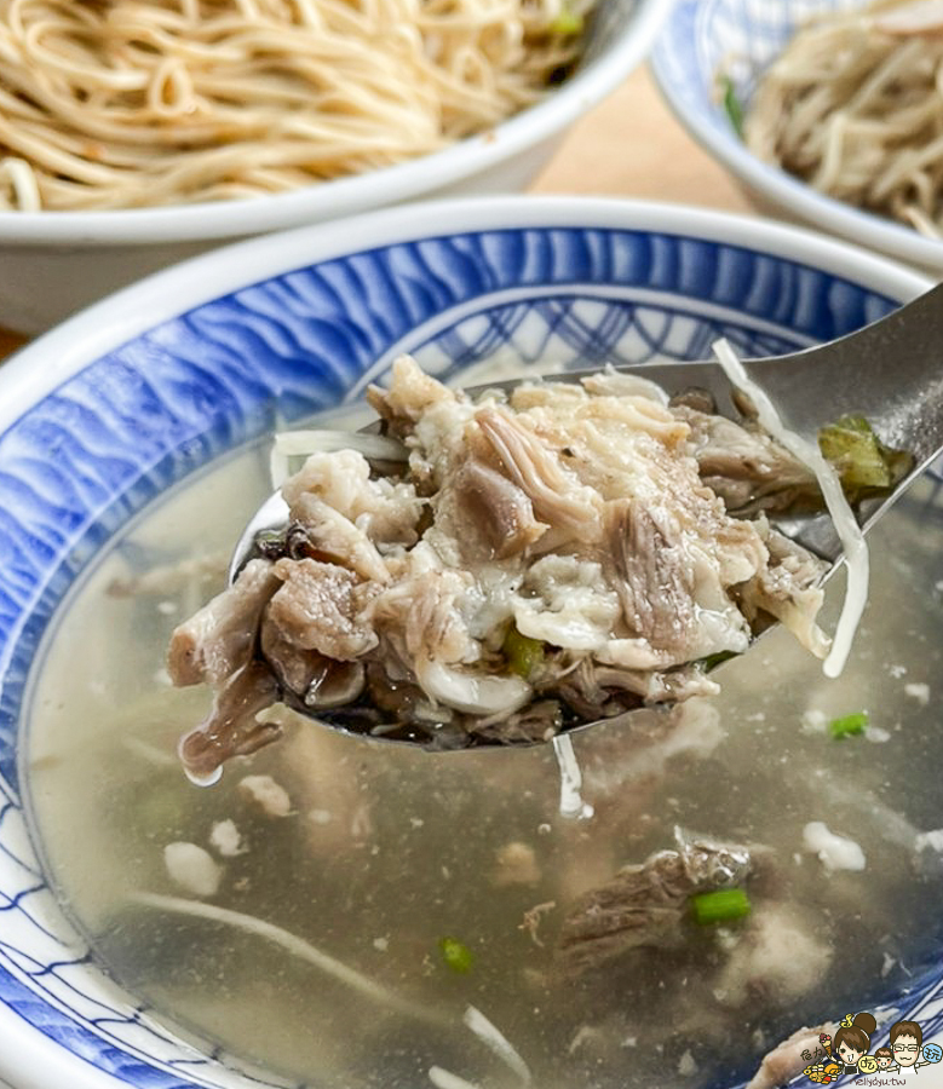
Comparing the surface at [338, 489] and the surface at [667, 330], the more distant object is the surface at [667, 330].
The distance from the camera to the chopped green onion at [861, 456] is 21.4 centimeters.
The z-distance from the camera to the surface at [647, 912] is 20.2 centimeters.
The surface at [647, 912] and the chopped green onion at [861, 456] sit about 5.5 centimeters from each other.
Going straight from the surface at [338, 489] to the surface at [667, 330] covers 6.6 centimeters.
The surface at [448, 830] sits 21.2 centimeters from the camera.
